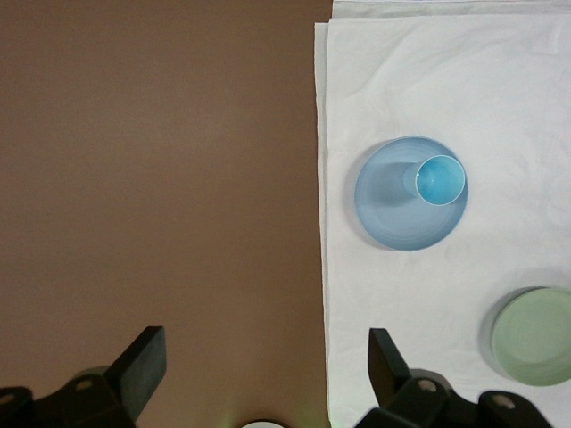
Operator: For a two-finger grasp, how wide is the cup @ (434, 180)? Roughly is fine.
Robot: 9cm
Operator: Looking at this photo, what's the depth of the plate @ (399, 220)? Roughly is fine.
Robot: 61cm
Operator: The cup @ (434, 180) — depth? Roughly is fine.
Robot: 58cm
